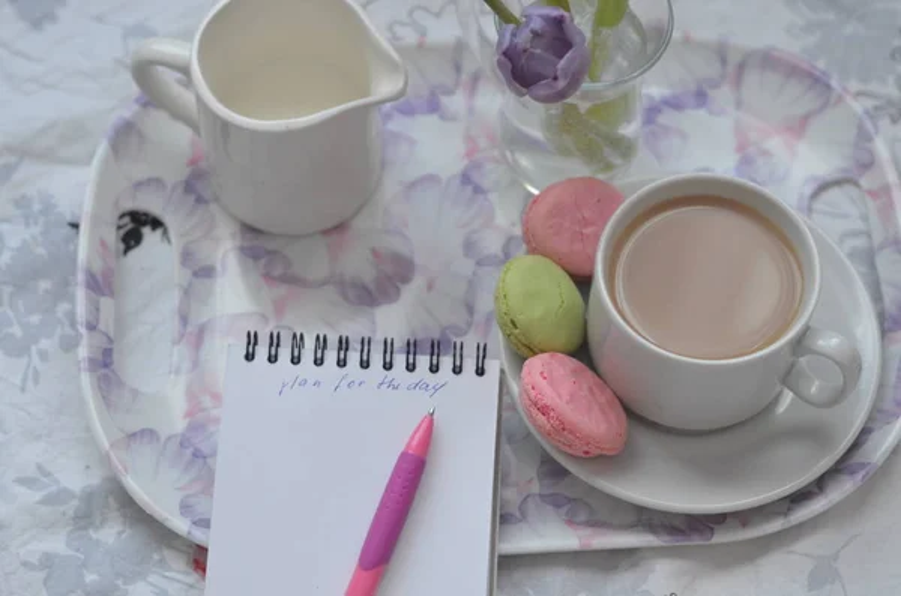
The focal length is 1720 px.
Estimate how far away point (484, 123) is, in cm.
76.2
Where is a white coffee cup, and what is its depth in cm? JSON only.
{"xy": [714, 379], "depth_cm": 62.4}
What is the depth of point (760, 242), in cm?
65.3
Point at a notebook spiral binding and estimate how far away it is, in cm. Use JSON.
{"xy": [365, 353], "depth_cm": 69.0}
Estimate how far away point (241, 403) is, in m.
0.68
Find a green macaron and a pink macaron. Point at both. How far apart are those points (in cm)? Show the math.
Green macaron: at (539, 307), depth: about 65.4 cm
Pink macaron: at (571, 406), depth: about 63.7 cm
Difference across the image: about 3.8 cm
Depth difference = 65.4 - 63.7 = 1.7 cm
Total distance = sqrt(difference across the image^2 + depth difference^2) = sqrt(3.8^2 + 1.7^2) = 4.2 cm
